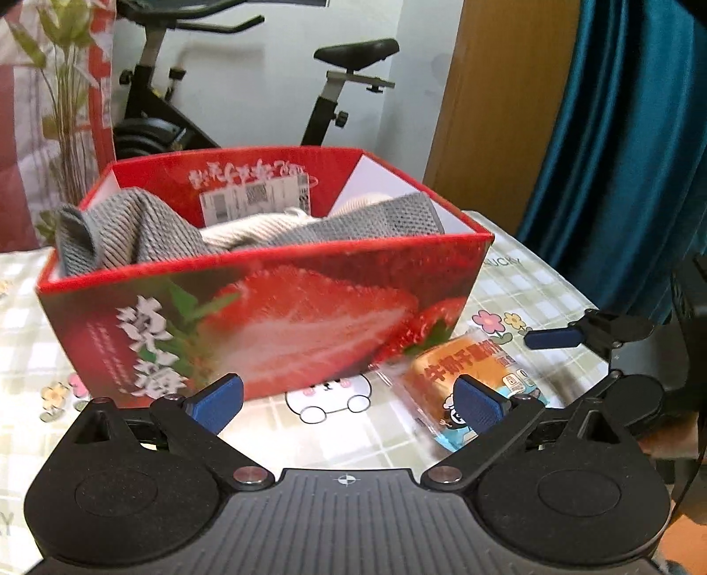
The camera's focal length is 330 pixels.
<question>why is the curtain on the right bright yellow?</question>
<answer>It isn't yellow, the curtain on the right is teal blue.</answer>
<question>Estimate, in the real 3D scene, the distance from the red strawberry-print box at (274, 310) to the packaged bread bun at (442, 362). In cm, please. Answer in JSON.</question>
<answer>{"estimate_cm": 13.3}</answer>
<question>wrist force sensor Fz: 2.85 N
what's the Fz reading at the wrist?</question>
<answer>Wrist Fz reads 2.85 N.</answer>
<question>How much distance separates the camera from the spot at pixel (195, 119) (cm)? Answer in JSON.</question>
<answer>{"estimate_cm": 101.3}</answer>
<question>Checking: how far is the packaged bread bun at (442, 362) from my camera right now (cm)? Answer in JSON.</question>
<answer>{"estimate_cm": 24.1}</answer>
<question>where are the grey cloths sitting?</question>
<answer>They're in the open red box, draped partly over its edge.</answer>
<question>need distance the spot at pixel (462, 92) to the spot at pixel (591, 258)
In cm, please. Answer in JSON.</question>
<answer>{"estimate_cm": 51.0}</answer>
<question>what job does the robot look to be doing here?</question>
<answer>It looks like it's moving items between the table and the open box, probably packing the small orange packet.</answer>
